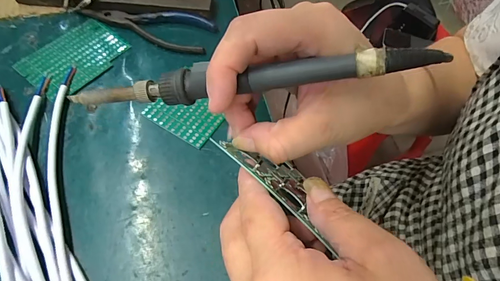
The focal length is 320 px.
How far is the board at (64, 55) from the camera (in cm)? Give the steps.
Edges: (32, 86), (115, 34)
Actual span across the view ≈ 9.9 cm
Apparent span = √((115 − 32)² + (86 − 34)²) = 98 px
Depth = focal length × actual span / apparent span = 320 × 9.9 / 98 = 32.3 cm
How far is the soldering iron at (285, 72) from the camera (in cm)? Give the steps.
Edges: (71, 101), (440, 50)
Actual span across the view ≈ 19.6 cm
Apparent span = √((440 − 71)² + (101 − 50)²) = 373 px
Depth = focal length × actual span / apparent span = 320 × 19.6 / 373 = 16.8 cm
